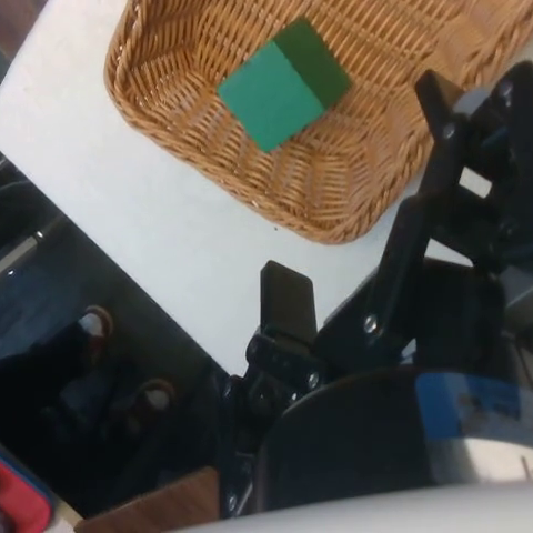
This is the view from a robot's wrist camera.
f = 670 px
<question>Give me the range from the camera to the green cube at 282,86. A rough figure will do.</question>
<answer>0.38 meters, roughly.</answer>
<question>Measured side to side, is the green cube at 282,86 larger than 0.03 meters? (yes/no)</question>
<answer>Yes</answer>
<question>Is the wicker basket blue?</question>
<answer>No, it's light brown.</answer>
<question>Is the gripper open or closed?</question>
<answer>Open.</answer>
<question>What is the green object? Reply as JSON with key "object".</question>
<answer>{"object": "cube"}</answer>
